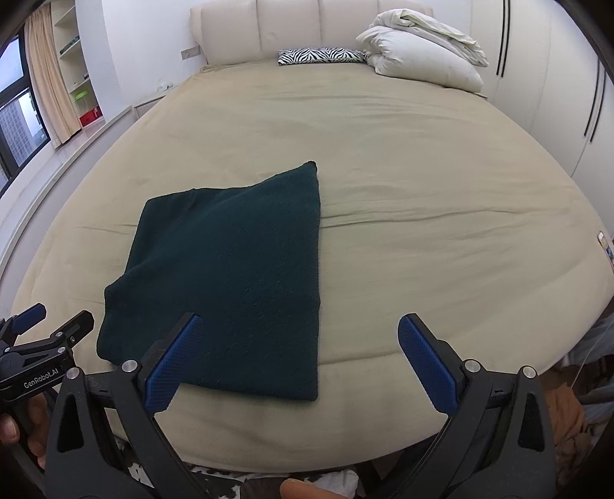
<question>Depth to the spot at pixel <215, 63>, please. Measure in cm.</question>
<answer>Approximately 121.5 cm</answer>
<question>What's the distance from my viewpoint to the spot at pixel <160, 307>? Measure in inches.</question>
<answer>Approximately 8.3 in</answer>
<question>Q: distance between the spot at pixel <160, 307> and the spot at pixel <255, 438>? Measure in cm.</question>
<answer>Approximately 15.8 cm</answer>
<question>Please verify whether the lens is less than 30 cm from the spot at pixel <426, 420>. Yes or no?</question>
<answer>Yes</answer>
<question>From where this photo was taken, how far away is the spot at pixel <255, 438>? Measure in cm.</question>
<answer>Approximately 15.2 cm</answer>
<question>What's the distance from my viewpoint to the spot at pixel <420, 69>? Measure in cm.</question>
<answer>Approximately 69.2 cm</answer>
